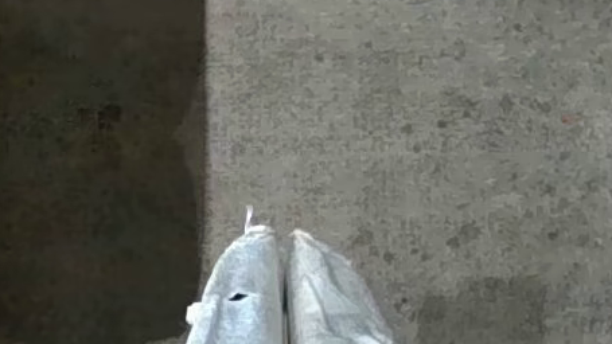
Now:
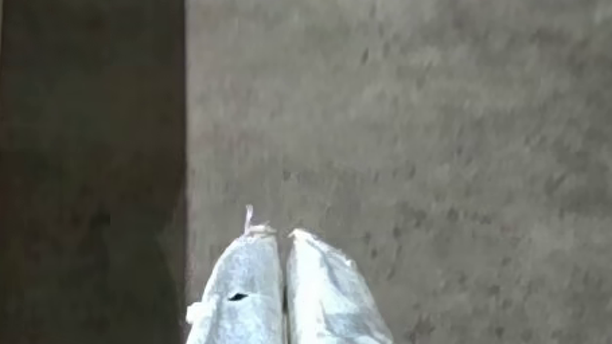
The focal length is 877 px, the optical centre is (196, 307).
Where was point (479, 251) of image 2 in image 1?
[535, 144]
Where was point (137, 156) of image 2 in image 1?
[150, 38]
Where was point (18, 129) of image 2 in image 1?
[15, 9]
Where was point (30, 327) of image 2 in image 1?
[36, 235]
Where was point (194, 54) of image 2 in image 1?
out of view
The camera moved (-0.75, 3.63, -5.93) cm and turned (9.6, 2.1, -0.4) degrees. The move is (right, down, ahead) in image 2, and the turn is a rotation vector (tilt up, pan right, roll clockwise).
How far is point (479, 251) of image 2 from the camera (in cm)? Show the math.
Match in image 1: (535, 144)
Lens distortion: small
With the camera's turn undone = (535, 144) rotated by (-9.6, -2.1, 0.4) degrees = (494, 296)
Shift in y = 296 - 251 = 45 px
Pixels from centre = 296 - 307 = -11 px
Depth = (focal length * move down - pixels from centre * move ahead) / shift = (877 * 3.63 - (-11) * (-5.93)) / 45 = (3183.51 - 65.23) / 45 = 3118.28 / 45 = 69.3 cm
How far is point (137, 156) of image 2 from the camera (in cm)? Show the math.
Match in image 1: (150, 38)
Lens distortion: small
With the camera's turn undone = (150, 38) rotated by (-9.6, -2.1, 0.4) degrees = (121, 191)
Shift in y = 191 - 156 = 35 px
Pixels from centre = 191 - 307 = -116 px
Depth = (focal length * move down - pixels from centre * move ahead) / shift = (877 * 3.63 - (-116) * (-5.93)) / 35 = (3183.51 - 687.88) / 35 = 2495.63 / 35 = 71.3 cm
